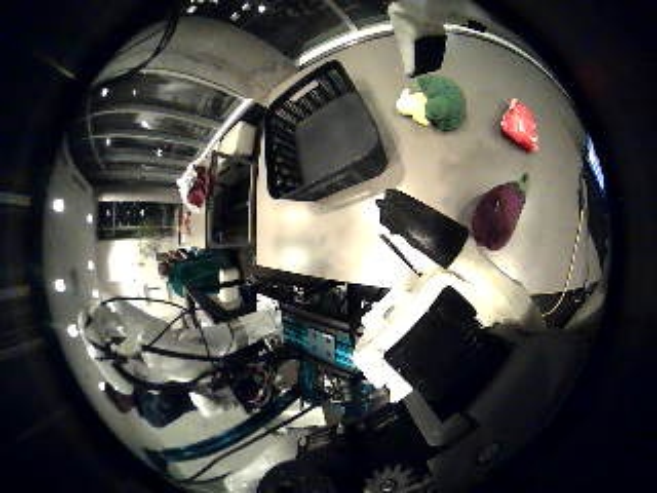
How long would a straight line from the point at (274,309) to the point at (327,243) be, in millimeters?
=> About 291 millimeters
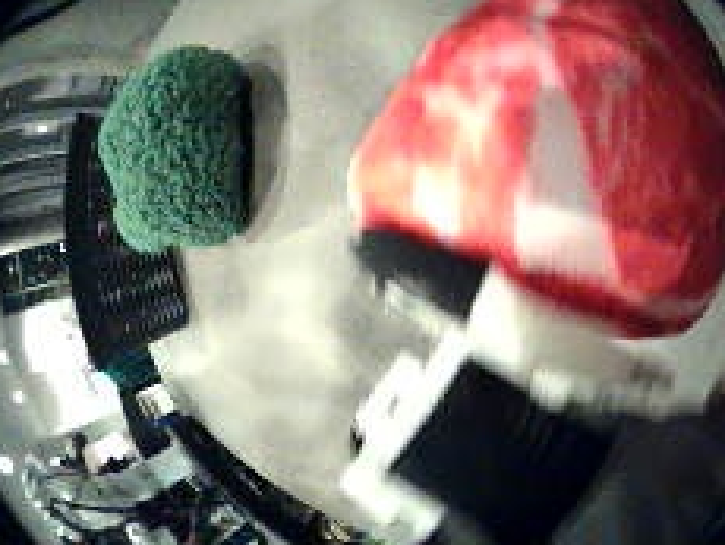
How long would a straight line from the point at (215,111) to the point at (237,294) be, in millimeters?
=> About 138 millimeters
